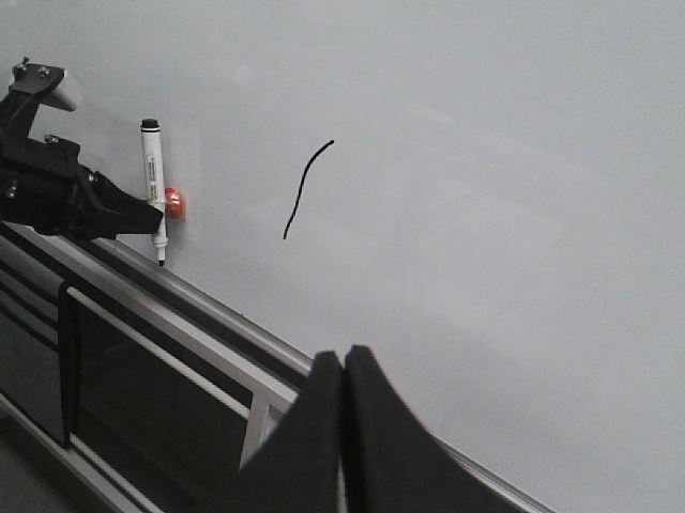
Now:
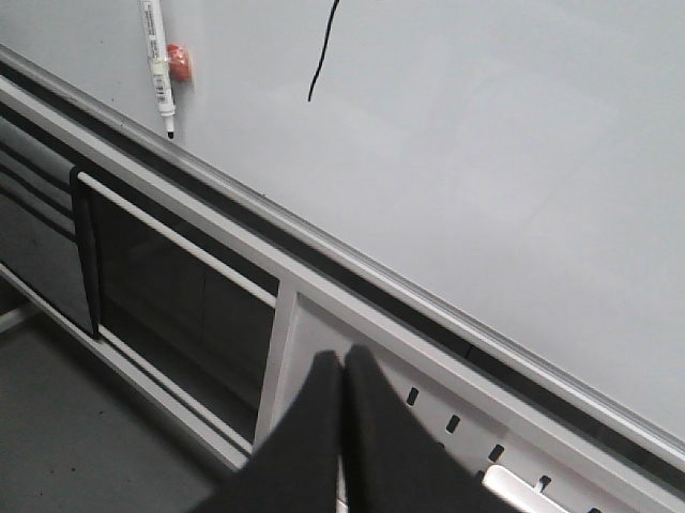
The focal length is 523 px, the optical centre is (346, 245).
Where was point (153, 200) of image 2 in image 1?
[138, 315]
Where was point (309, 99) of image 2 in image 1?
[285, 239]
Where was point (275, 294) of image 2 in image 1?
[249, 406]
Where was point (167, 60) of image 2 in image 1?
[164, 201]
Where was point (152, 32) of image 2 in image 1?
[153, 179]
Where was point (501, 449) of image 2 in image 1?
out of view
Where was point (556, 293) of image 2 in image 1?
[494, 410]
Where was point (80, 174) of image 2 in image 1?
[69, 289]
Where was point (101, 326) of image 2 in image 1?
[73, 435]
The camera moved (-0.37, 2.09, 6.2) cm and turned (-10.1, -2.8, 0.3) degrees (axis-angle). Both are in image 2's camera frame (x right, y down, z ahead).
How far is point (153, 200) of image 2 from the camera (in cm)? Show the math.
In image 1: (138, 315)
Lens distortion: small
Without the rotation = (138, 315) rotated by (10.1, 2.8, -0.3) degrees = (169, 223)
Disparity in y = 223 - 200 = 23 px
Pixels from centre = 223 - 245 = -22 px
Depth = (focal length * move down - pixels from centre * move ahead) / disparity = (523 * 2.09 - (-22) * 6.2) / 23 = (1093.07 - (-136.4)) / 23 = 1229.47 / 23 = 53.5 cm
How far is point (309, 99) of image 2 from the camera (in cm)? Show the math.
In image 1: (285, 239)
Lens distortion: small
Without the rotation = (285, 239) rotated by (10.1, 2.8, -0.3) degrees = (310, 146)
Disparity in y = 146 - 99 = 47 px
Pixels from centre = 146 - 245 = -99 px
Depth = (focal length * move down - pixels from centre * move ahead) / disparity = (523 * 2.09 - (-99) * 6.2) / 47 = (1093.07 - (-613.8)) / 47 = 1706.87 / 47 = 36.3 cm
